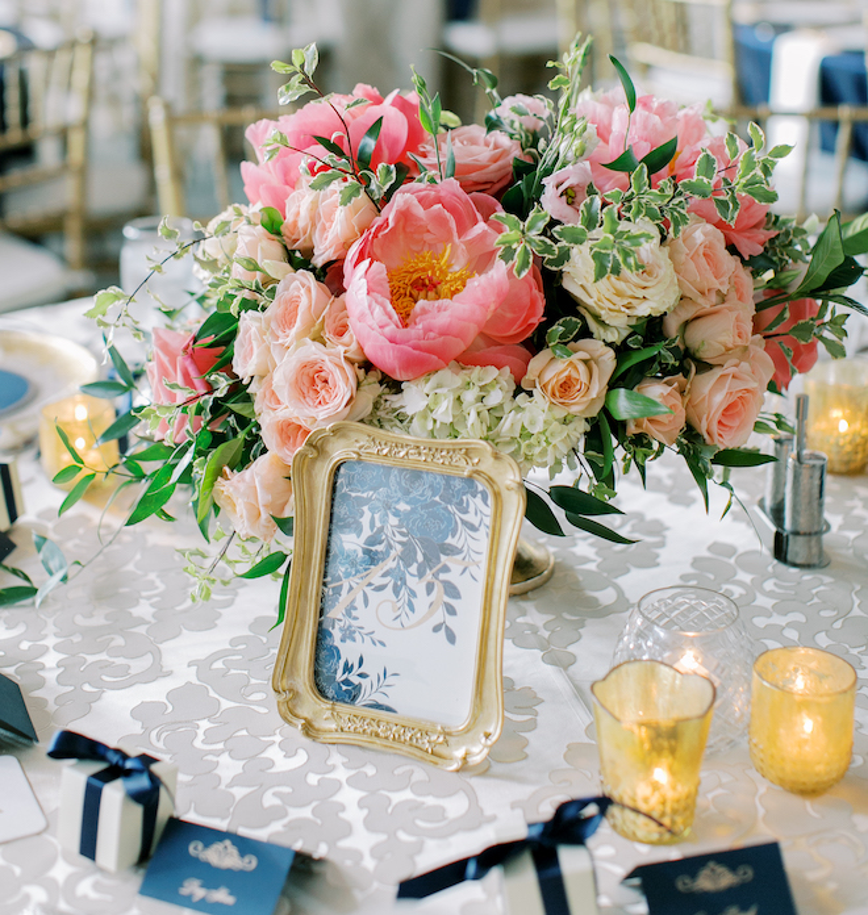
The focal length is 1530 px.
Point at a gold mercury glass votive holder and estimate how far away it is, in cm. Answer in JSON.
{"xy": [651, 747], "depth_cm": 80.4}
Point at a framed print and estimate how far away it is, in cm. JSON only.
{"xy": [400, 593], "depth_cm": 91.1}
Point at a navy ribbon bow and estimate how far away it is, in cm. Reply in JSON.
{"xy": [539, 849], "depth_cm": 76.7}
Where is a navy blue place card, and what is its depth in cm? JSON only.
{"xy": [216, 870], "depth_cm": 80.2}
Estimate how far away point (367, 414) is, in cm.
93.0
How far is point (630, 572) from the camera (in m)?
1.084
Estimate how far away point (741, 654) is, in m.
0.885
